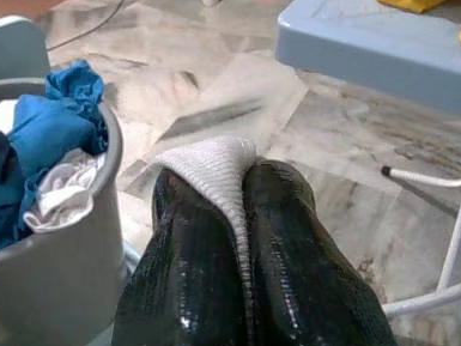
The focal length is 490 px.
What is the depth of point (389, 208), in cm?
119.0
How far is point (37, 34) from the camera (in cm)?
74.3
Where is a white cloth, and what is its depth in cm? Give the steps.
Location: (65, 196)
Endpoints: (43, 180), (93, 206)
Apparent size = √((93 − 43)² + (206 − 180)²) = 56 px
Actual size ≈ 5.7 cm
Depth = focal length × actual size ÷ apparent size = 490 × 5.7 ÷ 56 = 49.9 cm
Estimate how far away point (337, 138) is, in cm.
138.1
